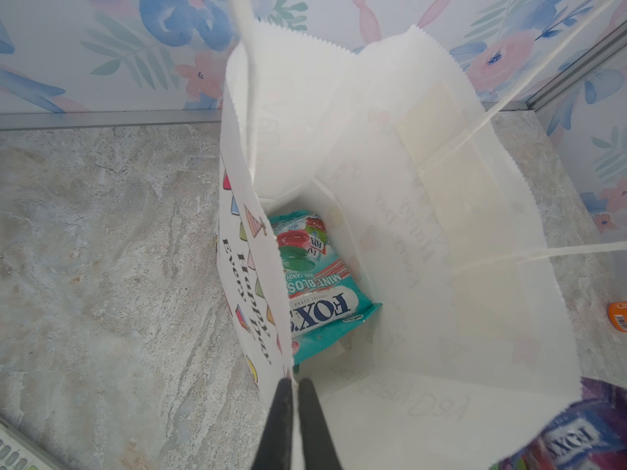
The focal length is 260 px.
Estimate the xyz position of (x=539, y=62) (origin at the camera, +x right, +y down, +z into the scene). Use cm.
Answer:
(46.3, -33.3, 58.0)

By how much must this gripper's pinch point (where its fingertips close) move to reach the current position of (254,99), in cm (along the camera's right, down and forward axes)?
(-2.5, -11.8, 4.4)

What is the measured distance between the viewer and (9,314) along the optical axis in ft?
0.86

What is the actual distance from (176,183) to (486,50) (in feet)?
1.95

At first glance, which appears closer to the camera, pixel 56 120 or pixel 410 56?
pixel 410 56

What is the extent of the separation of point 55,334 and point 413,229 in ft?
1.25

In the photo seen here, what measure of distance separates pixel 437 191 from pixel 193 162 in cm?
32.9

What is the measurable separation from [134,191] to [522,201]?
0.40 meters

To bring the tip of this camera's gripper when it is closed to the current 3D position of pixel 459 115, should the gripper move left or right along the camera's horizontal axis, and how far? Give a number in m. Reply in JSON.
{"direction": "right", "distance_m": 0.094}

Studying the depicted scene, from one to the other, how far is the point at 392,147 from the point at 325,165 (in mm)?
69

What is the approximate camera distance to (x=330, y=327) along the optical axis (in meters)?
0.26

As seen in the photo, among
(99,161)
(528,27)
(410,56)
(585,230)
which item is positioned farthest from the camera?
(585,230)

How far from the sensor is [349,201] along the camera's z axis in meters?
0.27

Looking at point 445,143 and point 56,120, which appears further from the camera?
point 56,120

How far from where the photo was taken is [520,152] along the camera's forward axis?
616 millimetres

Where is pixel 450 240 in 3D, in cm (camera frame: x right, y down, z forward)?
(9.5, 0.4, 19.0)

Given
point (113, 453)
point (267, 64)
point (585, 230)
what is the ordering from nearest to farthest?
1. point (267, 64)
2. point (113, 453)
3. point (585, 230)

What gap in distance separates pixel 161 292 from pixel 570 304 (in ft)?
2.29

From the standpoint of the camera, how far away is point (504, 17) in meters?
0.46

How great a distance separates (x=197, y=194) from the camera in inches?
14.38

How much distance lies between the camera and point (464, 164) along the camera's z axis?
0.17m

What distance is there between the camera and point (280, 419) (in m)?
0.07

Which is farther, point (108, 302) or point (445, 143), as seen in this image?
point (108, 302)

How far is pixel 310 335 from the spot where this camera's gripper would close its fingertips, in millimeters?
160

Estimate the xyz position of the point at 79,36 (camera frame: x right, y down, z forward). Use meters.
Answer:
(-0.269, -0.213, 0.291)

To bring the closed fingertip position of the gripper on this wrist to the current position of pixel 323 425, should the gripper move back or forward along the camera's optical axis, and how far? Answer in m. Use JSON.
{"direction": "back", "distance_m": 0.022}

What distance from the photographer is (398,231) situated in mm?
233
